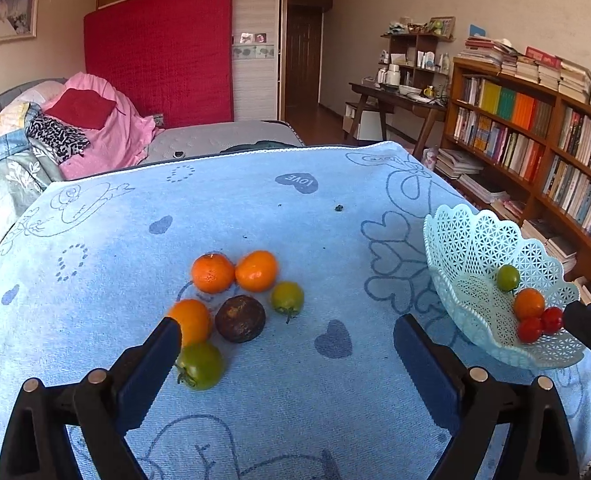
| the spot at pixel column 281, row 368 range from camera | 7.4 in. |
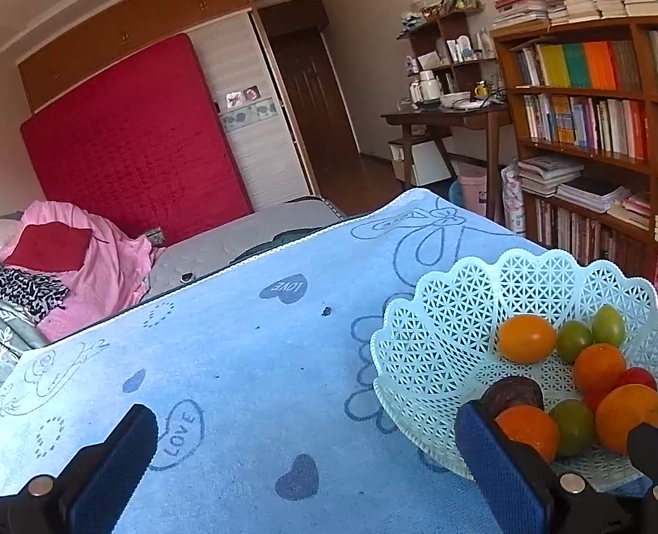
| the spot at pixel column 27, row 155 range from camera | 98.8 in. |
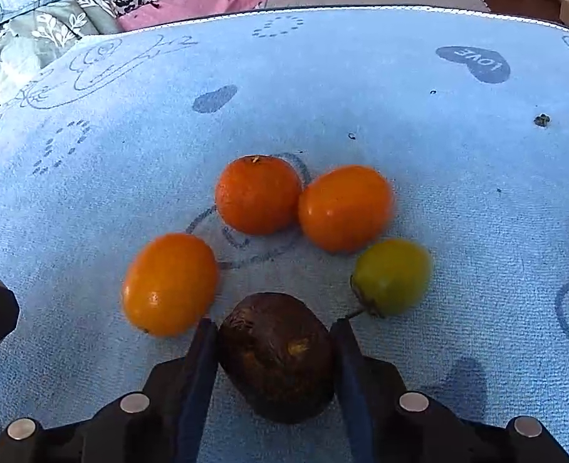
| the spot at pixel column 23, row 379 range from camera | 5.5 in. |
